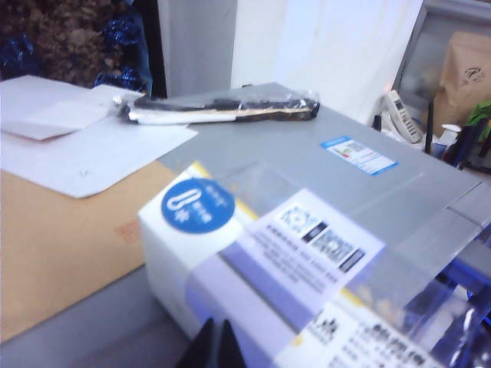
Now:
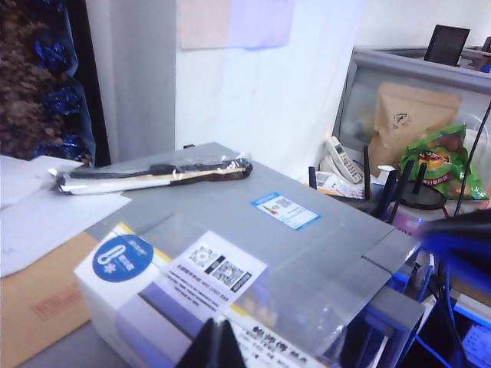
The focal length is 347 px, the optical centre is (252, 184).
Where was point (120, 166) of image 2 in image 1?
[183, 99]
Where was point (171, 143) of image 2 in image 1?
[227, 83]
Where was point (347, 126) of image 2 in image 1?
[408, 81]
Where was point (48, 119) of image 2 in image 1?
[107, 50]
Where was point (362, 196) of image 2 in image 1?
hidden
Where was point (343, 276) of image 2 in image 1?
[429, 226]
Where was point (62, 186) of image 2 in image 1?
[128, 114]
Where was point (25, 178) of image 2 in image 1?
[91, 104]
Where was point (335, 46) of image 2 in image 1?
out of view
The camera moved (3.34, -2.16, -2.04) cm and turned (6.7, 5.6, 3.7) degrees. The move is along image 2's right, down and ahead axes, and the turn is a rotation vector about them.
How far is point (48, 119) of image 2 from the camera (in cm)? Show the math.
Match in image 1: (107, 50)
Lens distortion: small
Without the rotation = (107, 50) rotated by (-6.7, -5.6, -3.7) degrees = (64, 100)
Shift in y = 100 - 119 = -19 px
Pixels from centre = 100 - 184 = -84 px
Depth = (focal length * move down - pixels from centre * move ahead) / shift = (347 * (-2.16) - (-84) * (-2.04)) / (-19) = (-749.52 - 171.36) / (-19) = -920.88 / (-19) = 48.5 cm
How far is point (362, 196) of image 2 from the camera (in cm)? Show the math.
Match in image 1: hidden, so can't triangulate
Estimated depth: about 91.8 cm
